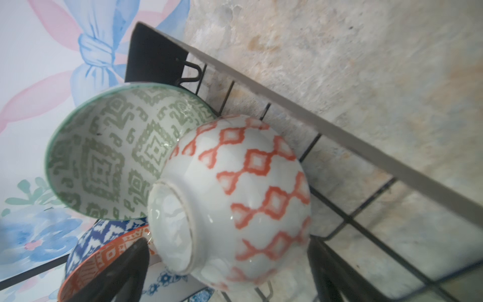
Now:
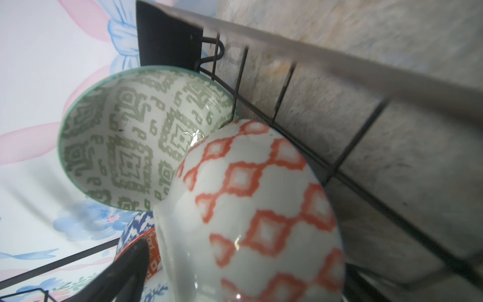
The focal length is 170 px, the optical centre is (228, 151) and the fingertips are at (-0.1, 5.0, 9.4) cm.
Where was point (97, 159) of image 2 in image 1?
[72, 160]
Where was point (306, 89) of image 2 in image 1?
[243, 108]
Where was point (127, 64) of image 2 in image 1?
[92, 72]
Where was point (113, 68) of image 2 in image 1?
[76, 74]
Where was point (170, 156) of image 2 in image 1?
[142, 166]
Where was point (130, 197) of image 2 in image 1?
[99, 204]
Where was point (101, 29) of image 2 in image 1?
[71, 40]
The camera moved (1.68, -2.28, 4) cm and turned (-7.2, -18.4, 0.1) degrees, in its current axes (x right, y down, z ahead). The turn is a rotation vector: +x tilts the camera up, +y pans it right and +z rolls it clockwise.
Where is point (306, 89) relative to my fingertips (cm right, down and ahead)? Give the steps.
Same point in image 1: (243, 108)
Lens distortion: small
Corrected for the turn = (243, 108) rotated by (7.2, 18.4, -0.1) degrees = (304, 79)
Parallax in y = 79 - 89 = -10 px
Pixels from centre = 79 - 151 = -72 px
Depth = (focal length * move down - pixels from centre * move ahead) / parallax = (170 * (-2.28) - (-72) * 4) / (-10) = (-387.6 - (-288)) / (-10) = -99.6 / (-10) = 10.0 cm
Right of the camera = (x - centre x) * depth / focal length = (306 - 228) * 10.0 / 170 = 4.6 cm
Down from the camera = (y - centre y) * depth / focal length = (89 - 151) * 10.0 / 170 = -3.6 cm
Offset = (right, down, depth) - fingertips = (4.6, -3.6, 10.0) - (-0.1, 5.0, 9.4) = (4.7, -8.6, 0.6) cm
Would closing now pinch that exact spot? no
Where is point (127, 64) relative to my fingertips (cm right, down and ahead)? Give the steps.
Same point in image 1: (92, 72)
Lens distortion: small
Corrected for the turn = (92, 72) rotated by (7.2, 18.4, -0.1) degrees = (160, 61)
Parallax in x = 160 - 127 = 33 px
Pixels from centre = 160 - 228 = -68 px
Depth = (focal length * move right - pixels from centre * move ahead) / parallax = (170 * 1.68 - (-68) * 4) / 33 = (285.6 - (-272)) / 33 = 557.6 / 33 = 16.9 cm
Right of the camera ≈ -10.0 cm
Down from the camera ≈ -8.2 cm
Offset = (right, down, depth) - fingertips = (-10.0, -8.2, 16.9) - (-0.1, 5.0, 9.4) = (-9.9, -13.2, 7.5) cm
Would closing now pinch that exact spot? no
